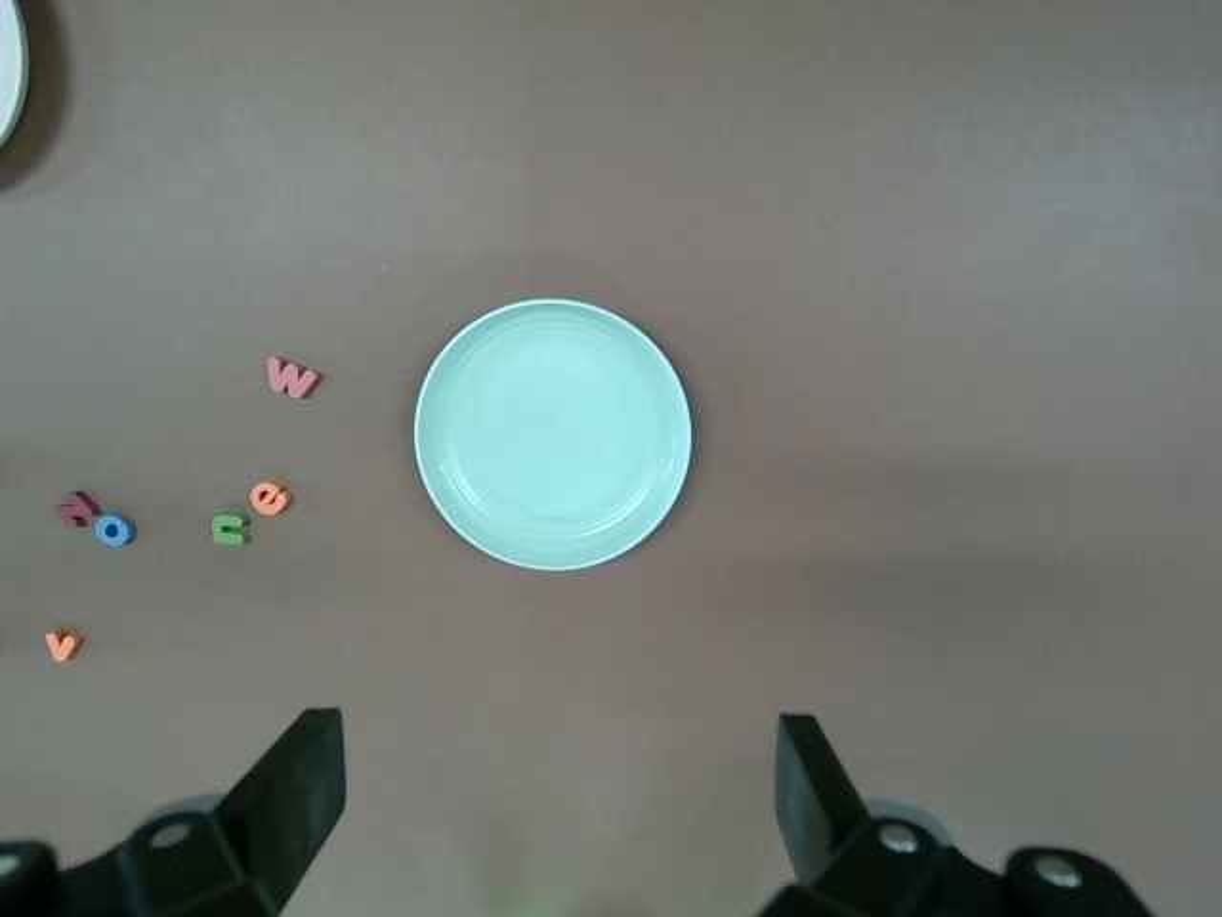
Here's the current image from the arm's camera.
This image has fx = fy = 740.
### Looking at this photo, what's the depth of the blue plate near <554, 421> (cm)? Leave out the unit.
54.7

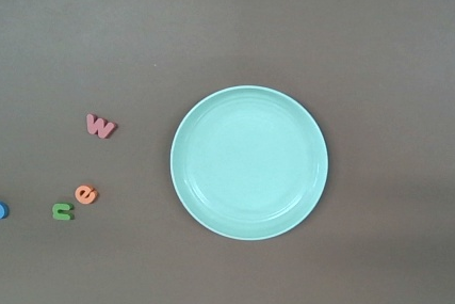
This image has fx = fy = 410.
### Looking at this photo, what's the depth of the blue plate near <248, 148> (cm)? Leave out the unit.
53.4

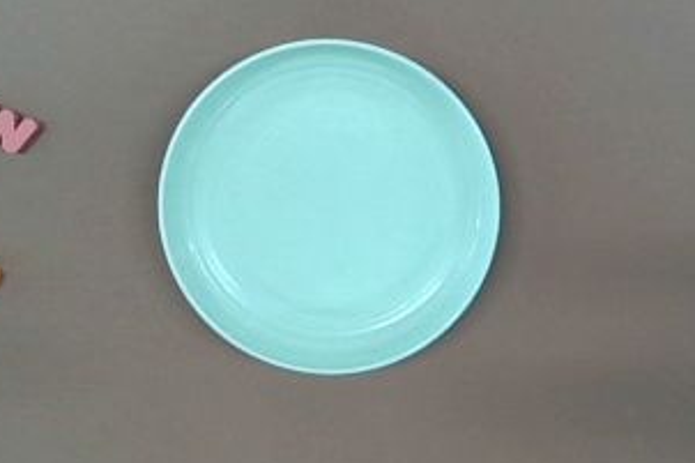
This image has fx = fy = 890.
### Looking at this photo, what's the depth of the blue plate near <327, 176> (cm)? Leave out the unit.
53.2

